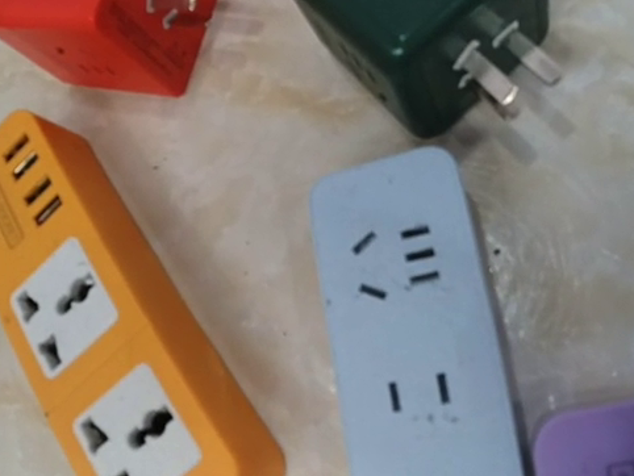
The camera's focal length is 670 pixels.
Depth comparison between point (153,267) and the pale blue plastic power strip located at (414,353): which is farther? Point (153,267).
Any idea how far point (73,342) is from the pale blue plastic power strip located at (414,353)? 10.5 cm.
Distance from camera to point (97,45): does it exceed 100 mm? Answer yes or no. Yes.
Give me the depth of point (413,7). 16.0 cm.
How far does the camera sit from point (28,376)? 20.4 cm.
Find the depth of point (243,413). 20.0 cm.
